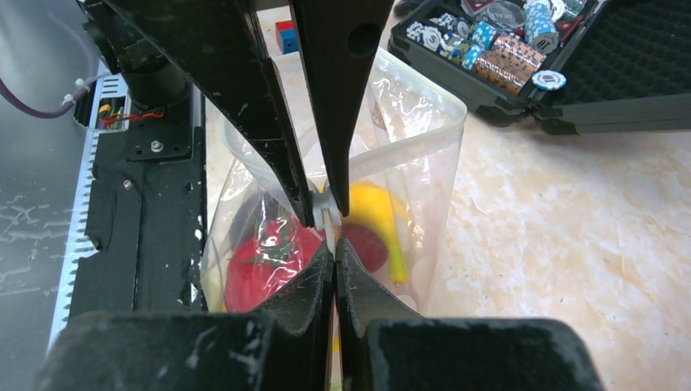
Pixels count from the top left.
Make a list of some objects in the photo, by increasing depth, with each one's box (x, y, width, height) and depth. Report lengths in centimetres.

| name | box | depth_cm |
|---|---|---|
| black plastic case | [389, 0, 302, 134] | 44.0 |
| poker chip | [531, 70, 35, 20] | 45.5 |

